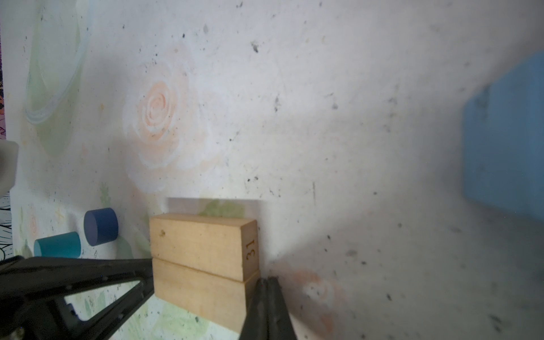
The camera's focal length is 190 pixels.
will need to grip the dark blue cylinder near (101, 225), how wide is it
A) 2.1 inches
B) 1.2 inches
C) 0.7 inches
B)

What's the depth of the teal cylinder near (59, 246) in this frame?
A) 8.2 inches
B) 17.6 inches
A)

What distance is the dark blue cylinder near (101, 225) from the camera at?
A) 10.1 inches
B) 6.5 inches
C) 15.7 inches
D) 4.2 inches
B)

